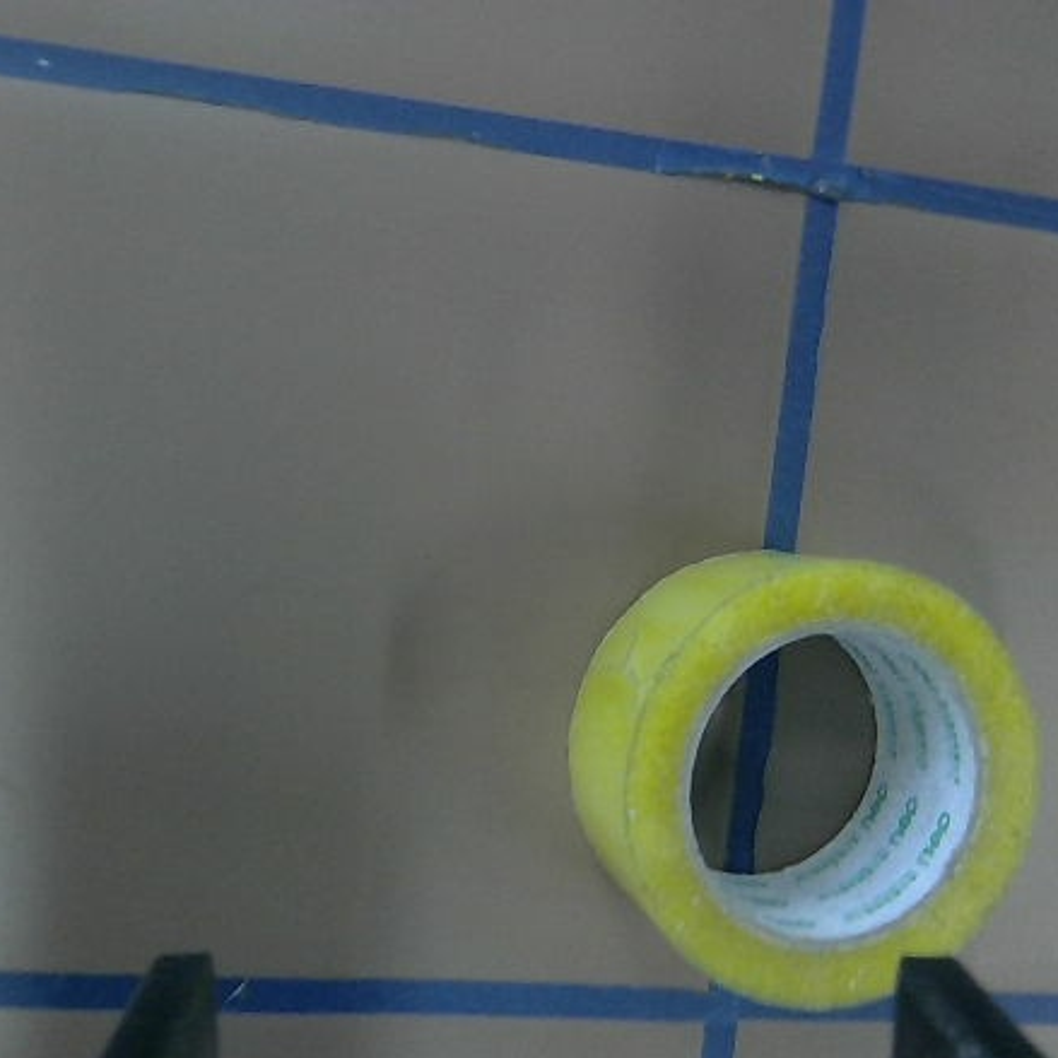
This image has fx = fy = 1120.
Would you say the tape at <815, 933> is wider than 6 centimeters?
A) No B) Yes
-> B
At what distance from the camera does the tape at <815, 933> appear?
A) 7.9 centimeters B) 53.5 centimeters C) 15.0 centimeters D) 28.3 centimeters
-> D
